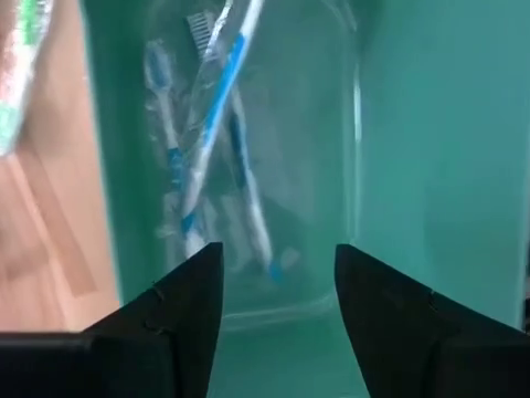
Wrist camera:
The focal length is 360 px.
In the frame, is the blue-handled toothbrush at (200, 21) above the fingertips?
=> Yes.
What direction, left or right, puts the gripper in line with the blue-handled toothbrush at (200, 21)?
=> Left.
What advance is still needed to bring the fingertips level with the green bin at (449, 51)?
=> 4.5 inches.
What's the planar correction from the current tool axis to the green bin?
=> Right: 4.0 inches / up: 2.6 inches.
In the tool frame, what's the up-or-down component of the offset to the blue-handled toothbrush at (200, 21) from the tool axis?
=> Up: 3.4 inches.
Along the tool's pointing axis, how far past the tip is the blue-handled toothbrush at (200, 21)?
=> 6.2 inches.
